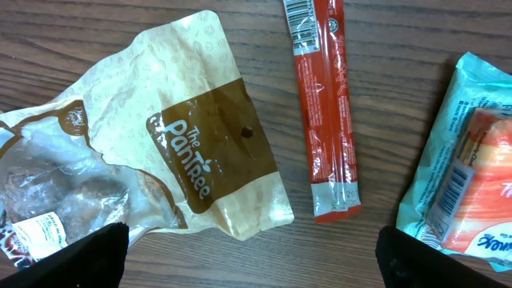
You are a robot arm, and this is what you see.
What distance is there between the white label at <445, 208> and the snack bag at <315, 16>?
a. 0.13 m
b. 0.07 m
a

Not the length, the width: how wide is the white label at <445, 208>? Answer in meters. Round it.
0.01 m

